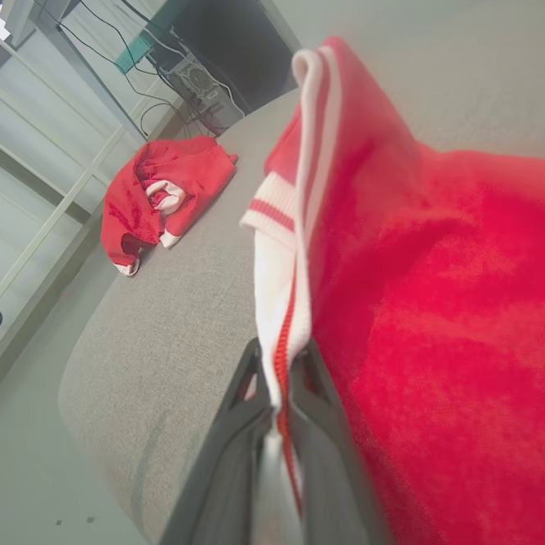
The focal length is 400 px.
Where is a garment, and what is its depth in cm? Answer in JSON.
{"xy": [168, 182], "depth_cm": 44.9}
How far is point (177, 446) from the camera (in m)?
0.265
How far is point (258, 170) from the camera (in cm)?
39.0
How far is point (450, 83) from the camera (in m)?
0.261
